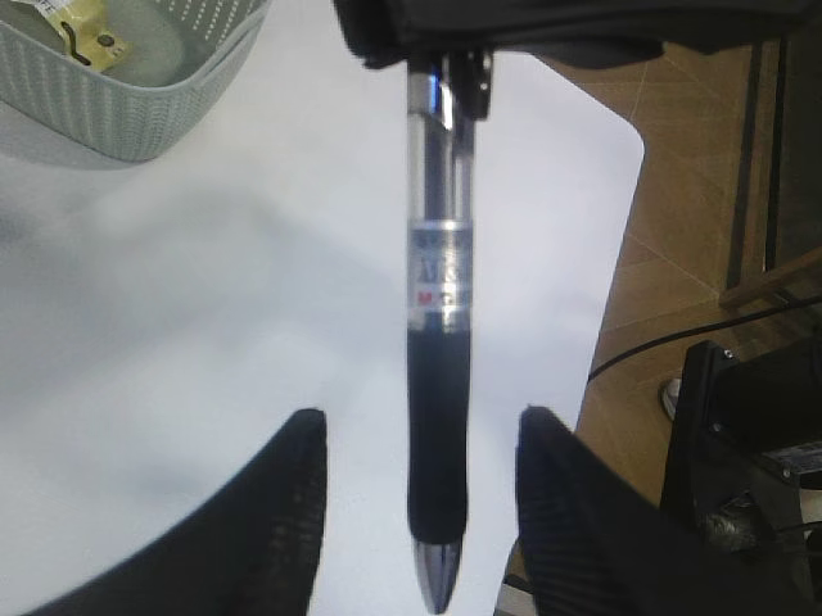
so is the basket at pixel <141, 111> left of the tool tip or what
Yep.
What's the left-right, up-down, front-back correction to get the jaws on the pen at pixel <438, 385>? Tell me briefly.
It's 0.2 cm to the right, 2.2 cm up and 1.3 cm back.
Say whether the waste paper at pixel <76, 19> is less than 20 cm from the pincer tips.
Nope.
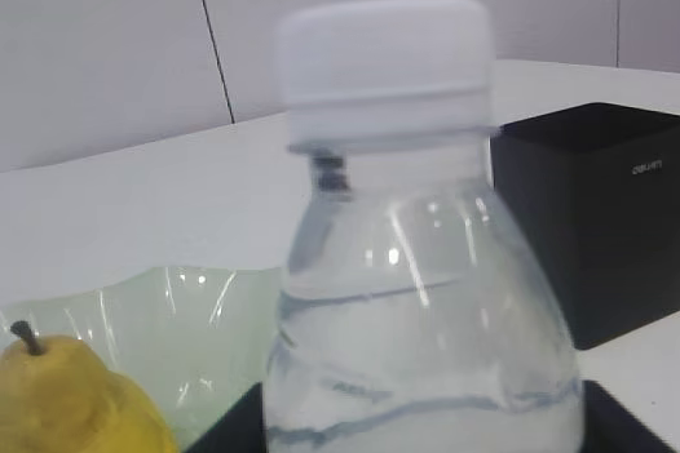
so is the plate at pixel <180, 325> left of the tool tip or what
Yep.
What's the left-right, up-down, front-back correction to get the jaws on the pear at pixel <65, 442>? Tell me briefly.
It's 11.7 cm to the left, 5.7 cm down and 7.5 cm forward.
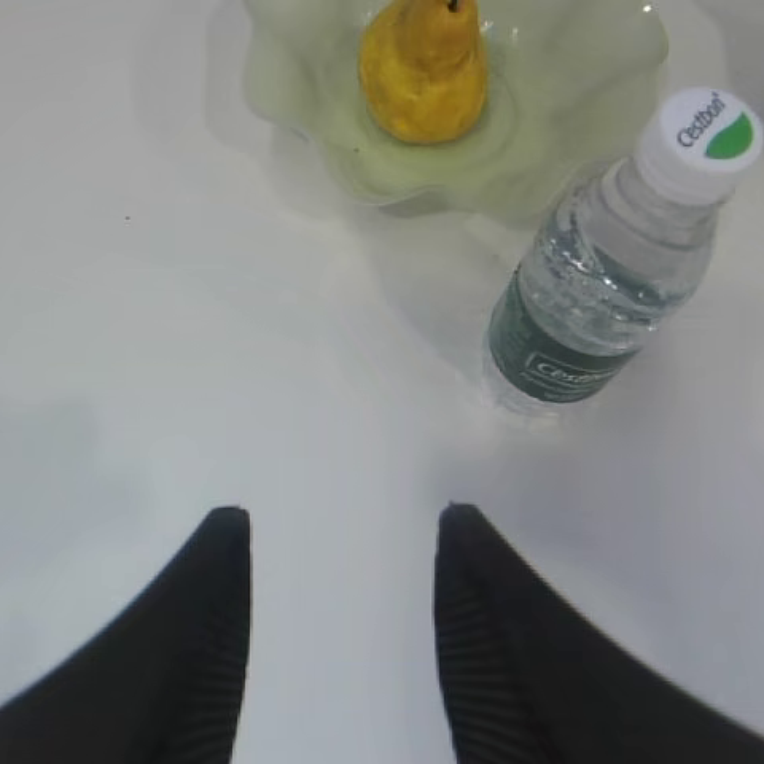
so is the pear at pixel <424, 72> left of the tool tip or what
Nope.
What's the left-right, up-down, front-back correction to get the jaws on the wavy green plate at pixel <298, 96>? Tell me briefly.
It's 2.0 cm to the left, 5.2 cm up and 33.5 cm forward.
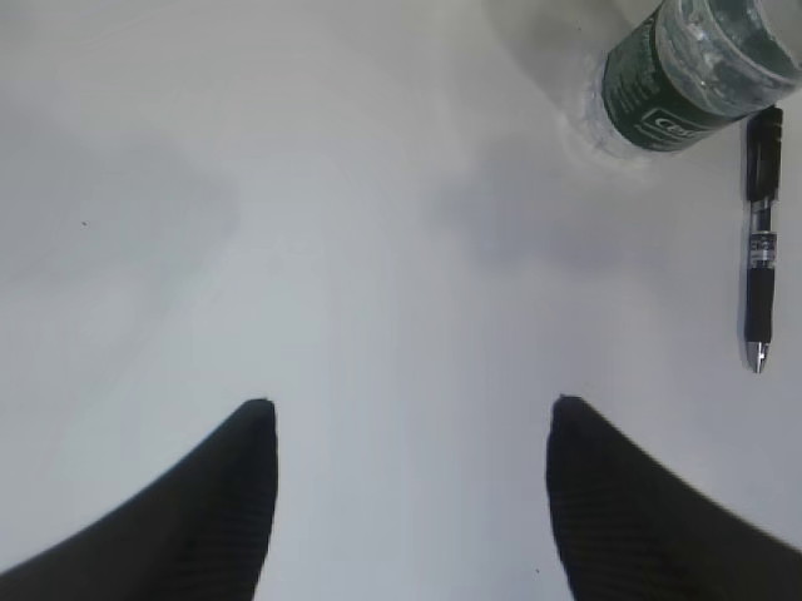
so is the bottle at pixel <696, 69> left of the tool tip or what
Nope.
